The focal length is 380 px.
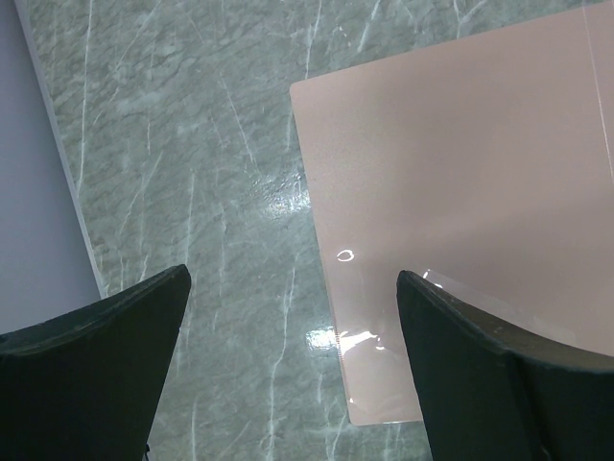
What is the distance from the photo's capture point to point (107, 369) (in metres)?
0.091

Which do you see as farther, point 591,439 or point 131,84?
point 131,84

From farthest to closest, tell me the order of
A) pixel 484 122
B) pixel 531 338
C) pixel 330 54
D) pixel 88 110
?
pixel 88 110 → pixel 330 54 → pixel 484 122 → pixel 531 338

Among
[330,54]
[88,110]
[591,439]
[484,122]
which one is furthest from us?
[88,110]

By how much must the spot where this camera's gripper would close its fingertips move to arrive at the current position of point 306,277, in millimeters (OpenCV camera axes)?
(7, 22, 188)

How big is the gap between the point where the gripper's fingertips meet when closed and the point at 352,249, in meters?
0.184

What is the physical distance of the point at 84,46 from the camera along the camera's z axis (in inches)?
14.73

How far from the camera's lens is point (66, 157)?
38.5 cm

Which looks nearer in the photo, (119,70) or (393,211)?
(393,211)

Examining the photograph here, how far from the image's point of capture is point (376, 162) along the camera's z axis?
12.59 inches

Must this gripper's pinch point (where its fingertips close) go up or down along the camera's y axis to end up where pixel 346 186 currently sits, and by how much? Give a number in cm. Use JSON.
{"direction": "up", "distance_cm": 5.7}

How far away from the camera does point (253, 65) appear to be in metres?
0.339

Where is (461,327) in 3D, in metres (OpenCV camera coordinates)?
(0.037, 0.022, 0.088)

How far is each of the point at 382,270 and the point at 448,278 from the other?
0.054 metres

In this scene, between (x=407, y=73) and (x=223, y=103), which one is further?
(x=223, y=103)

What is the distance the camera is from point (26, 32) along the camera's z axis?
39.0cm

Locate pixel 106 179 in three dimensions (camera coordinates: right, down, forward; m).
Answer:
(-0.200, -0.054, 0.375)

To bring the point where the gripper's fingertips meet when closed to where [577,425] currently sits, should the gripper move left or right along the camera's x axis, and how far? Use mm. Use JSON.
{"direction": "right", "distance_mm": 46}

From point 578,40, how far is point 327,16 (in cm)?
19.9

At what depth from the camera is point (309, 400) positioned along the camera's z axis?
341mm

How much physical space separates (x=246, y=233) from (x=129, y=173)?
135mm

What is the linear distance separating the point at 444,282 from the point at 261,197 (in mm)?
175

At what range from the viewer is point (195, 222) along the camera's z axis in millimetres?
357

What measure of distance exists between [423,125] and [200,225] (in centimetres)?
21.9

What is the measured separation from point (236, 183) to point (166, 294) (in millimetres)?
230

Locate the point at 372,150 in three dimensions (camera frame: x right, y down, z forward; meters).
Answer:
(0.057, -0.070, 0.320)

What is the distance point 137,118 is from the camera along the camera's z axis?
365 mm
